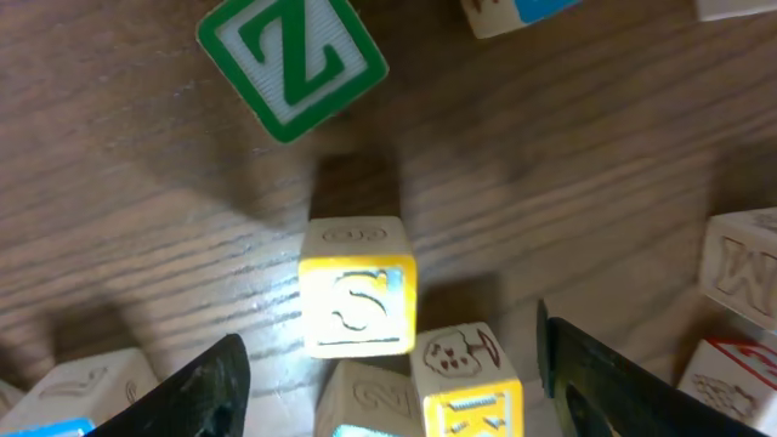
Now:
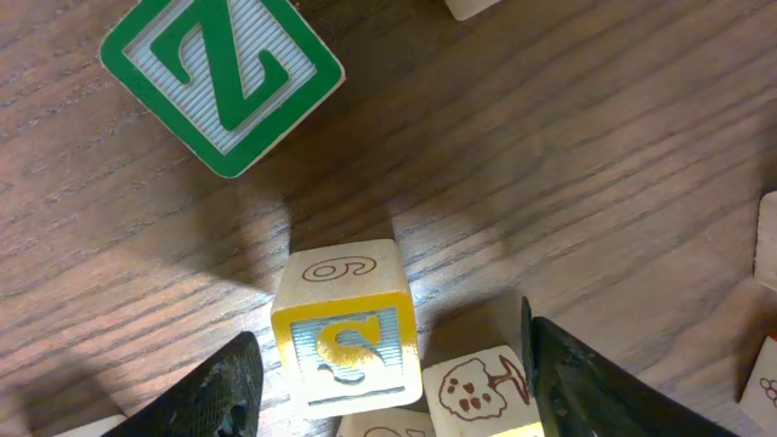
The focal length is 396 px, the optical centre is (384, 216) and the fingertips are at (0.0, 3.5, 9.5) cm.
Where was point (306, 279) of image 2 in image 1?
[326, 240]
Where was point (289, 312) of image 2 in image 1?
[313, 264]
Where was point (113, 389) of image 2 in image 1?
[135, 324]
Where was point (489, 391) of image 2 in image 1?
[467, 356]
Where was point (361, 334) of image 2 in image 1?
[371, 289]
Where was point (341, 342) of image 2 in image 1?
[354, 294]
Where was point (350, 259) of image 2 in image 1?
[364, 228]
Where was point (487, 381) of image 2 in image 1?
[465, 348]
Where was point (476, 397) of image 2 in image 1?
[455, 359]
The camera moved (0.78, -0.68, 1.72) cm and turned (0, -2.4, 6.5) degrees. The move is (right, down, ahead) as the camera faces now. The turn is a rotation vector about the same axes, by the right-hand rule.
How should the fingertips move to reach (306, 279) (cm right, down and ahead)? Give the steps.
In image 1: (326, 240)
Lens distortion: small
Corrected for the turn = (326, 240) rotated by (0, 2.4, -6.5) degrees = (346, 245)
Disparity in x = 346 − 306 = 40 px
Pixels from centre = 346 − 384 = -38 px
Depth = (focal length × move right − pixels from centre × move ahead) ÷ disparity = (396 × 0.78 − (-38) × 1.72) ÷ 40 = (308.88 − (-65.36)) ÷ 40 = 374.24 ÷ 40 = 9.4 cm
Right of the camera = (x − centre x) × depth ÷ focal length = (306 − 384) × 9.4 ÷ 396 = -1.9 cm
Down from the camera = (y − centre y) × depth ÷ focal length = (279 − 216) × 9.4 ÷ 396 = 1.5 cm
Offset = (right, down, depth) − fingertips = (-1.9, 1.5, 9.4) − (0.0, 3.5, 9.5) = (-1.9, -2.0, -0.1) cm
Between the fingers? no
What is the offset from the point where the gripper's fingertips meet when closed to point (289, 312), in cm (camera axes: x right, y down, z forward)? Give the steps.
In image 1: (313, 264)
Lens distortion: small
Corrected for the turn = (313, 264) rotated by (0, 2.4, -6.5) degrees = (336, 270)
Disparity in x = 336 − 289 = 47 px
Pixels from centre = 336 − 384 = -48 px
Depth = (focal length × move right − pixels from centre × move ahead) ÷ disparity = (396 × 0.78 − (-48) × 1.72) ÷ 47 = (308.88 − (-82.56)) ÷ 47 = 391.44 ÷ 47 = 8.3 cm
Right of the camera = (x − centre x) × depth ÷ focal length = (289 − 384) × 8.3 ÷ 396 = -2.0 cm
Down from the camera = (y − centre y) × depth ÷ focal length = (312 − 216) × 8.3 ÷ 396 = 2.0 cm
Offset = (right, down, depth) − fingertips = (-2.0, 2.0, 8.3) − (0.0, 3.5, 9.5) = (-2.0, -1.5, -1.2) cm
Between the fingers? maybe
